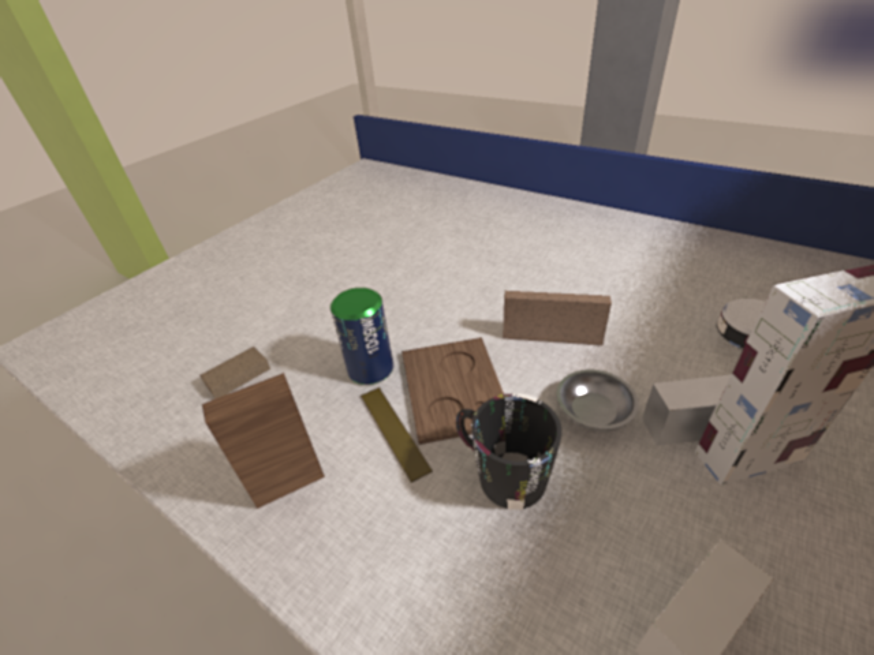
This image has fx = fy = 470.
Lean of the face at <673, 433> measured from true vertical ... 0 degrees
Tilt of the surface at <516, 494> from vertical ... 5 degrees
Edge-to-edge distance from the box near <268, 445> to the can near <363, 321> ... 12.2 cm
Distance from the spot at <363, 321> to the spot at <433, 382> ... 12.8 cm
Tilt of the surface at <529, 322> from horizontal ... 90 degrees
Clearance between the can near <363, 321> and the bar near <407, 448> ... 0.7 cm
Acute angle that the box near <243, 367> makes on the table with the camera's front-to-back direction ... 50 degrees
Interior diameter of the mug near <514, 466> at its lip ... 7.8 cm
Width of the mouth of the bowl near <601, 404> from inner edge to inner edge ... 8.4 cm
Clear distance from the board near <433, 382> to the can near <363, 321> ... 1.4 cm
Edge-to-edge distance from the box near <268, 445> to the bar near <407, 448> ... 8.0 cm
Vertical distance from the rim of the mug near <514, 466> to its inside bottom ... 8.9 cm
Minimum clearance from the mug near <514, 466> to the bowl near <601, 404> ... 5.5 cm
